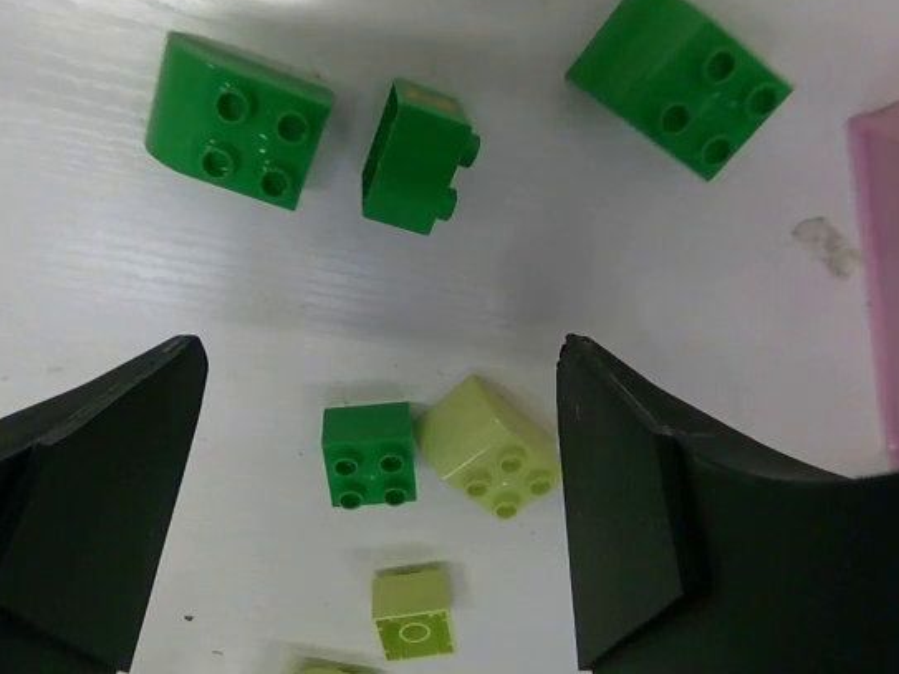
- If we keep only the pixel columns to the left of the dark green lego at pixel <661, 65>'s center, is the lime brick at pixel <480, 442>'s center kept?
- Yes.
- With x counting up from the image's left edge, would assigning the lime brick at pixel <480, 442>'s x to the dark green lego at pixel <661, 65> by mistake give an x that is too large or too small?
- Too small.
